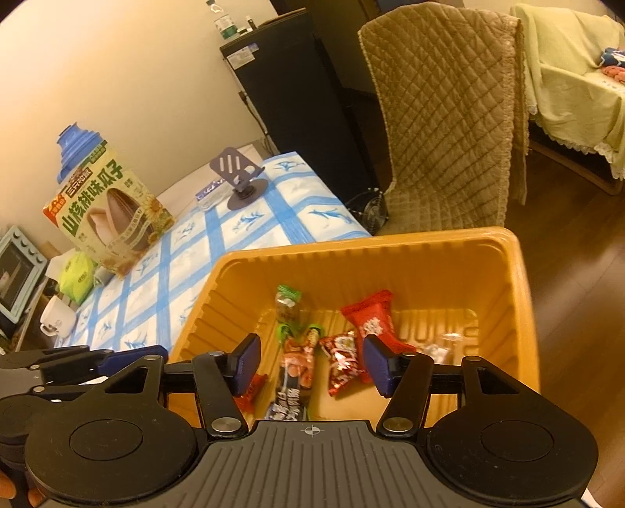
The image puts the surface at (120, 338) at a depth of 0.40 m.
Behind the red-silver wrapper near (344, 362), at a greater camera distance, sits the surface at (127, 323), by 0.20 m.
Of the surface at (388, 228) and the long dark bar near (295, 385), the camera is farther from the surface at (388, 228).
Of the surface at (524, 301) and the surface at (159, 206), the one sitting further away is the surface at (159, 206).
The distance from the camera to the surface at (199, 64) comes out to 0.86 m.
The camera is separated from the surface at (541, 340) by 0.76 m.
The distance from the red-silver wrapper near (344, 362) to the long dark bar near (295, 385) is 0.04 m.
